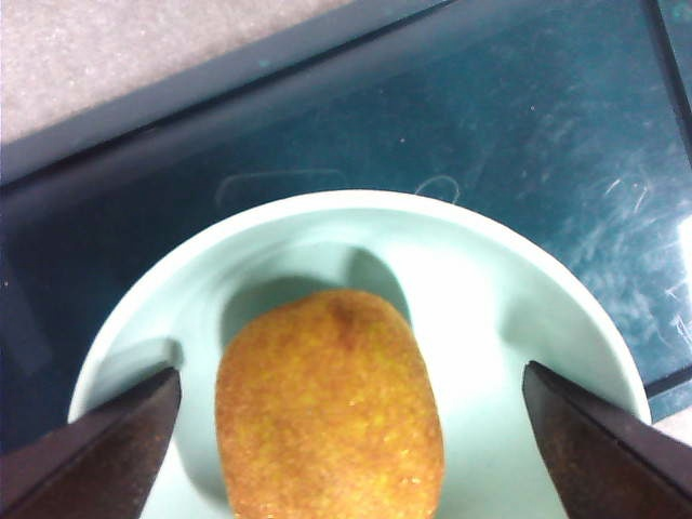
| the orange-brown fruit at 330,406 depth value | 10.8 centimetres |
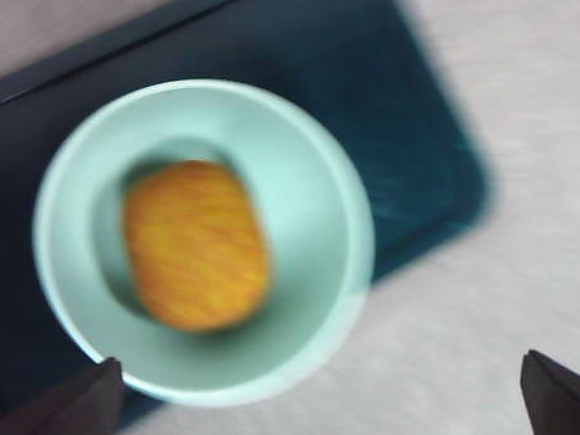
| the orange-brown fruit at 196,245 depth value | 22.8 centimetres |
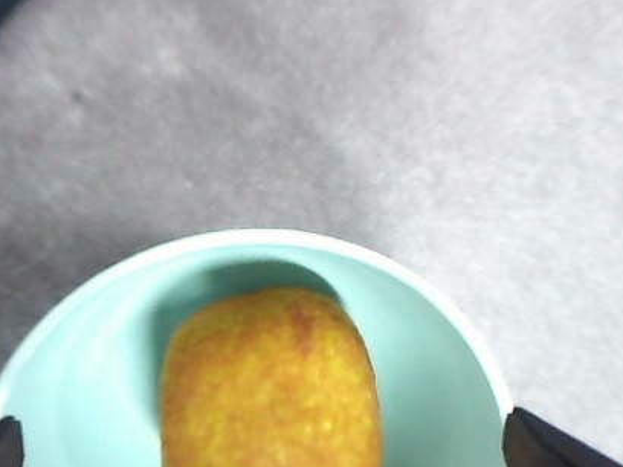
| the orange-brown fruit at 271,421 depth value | 15.8 centimetres |
